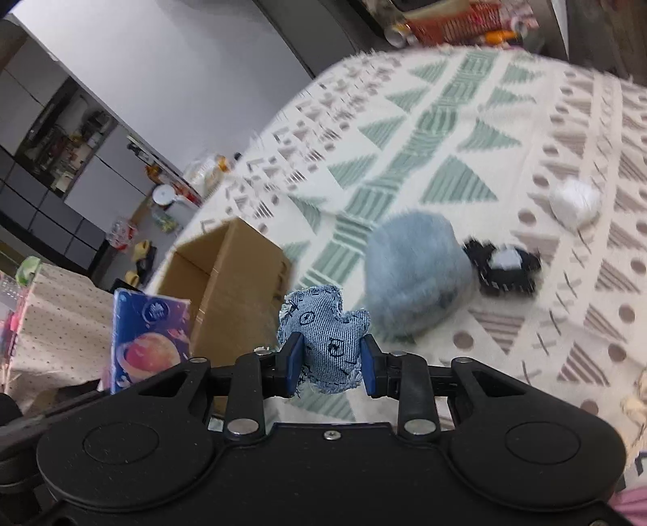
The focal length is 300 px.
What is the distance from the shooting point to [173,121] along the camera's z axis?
3.771ft

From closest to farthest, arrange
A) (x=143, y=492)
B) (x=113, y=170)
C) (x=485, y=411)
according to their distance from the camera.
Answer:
1. (x=143, y=492)
2. (x=485, y=411)
3. (x=113, y=170)

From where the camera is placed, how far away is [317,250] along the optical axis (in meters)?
0.35

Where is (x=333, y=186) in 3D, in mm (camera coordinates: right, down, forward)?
(1, -105, 393)

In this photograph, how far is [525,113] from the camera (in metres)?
0.27

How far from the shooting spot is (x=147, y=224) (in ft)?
6.61

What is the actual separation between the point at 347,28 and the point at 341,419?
0.81 meters

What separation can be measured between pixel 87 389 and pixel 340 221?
71.0cm

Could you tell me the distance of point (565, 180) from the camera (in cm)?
21.9

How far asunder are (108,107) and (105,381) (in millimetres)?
1154

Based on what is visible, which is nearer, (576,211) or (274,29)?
(576,211)

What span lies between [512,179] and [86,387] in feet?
2.91

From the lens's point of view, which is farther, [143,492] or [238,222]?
[238,222]

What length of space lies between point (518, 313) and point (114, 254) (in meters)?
2.95

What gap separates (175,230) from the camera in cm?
164.7

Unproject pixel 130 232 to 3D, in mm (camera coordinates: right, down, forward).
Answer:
(-1648, -271, 2056)

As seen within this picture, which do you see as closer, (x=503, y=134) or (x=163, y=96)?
(x=503, y=134)

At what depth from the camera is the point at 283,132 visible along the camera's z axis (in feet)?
1.81

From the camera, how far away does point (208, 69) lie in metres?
1.13

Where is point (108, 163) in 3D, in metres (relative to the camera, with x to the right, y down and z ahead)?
(-1.800, -0.825, 1.836)

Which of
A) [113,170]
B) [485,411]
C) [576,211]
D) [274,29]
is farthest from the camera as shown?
[113,170]

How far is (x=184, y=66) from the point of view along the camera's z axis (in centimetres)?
105.4

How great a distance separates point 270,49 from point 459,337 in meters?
1.66
